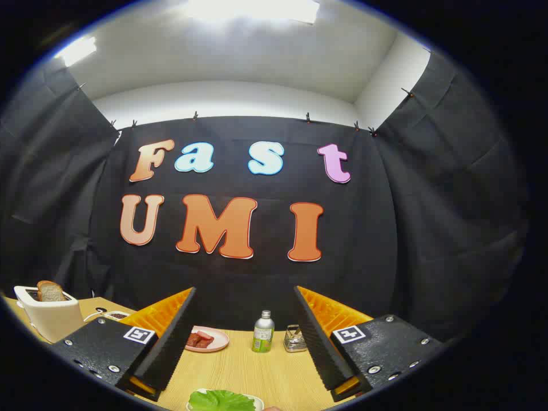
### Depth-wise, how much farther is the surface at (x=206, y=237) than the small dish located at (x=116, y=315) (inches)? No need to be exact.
17 inches

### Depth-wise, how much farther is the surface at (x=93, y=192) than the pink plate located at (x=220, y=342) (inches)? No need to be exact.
16 inches

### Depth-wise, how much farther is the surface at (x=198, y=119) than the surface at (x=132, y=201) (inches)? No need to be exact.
11 inches

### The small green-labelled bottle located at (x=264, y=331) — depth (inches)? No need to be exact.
17 inches

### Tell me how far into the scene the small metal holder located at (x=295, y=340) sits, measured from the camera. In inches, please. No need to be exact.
17 inches

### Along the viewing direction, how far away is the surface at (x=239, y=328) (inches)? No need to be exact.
26 inches

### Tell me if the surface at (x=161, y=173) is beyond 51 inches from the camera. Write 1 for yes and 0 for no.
0

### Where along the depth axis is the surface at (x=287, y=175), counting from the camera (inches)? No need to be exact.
39 inches

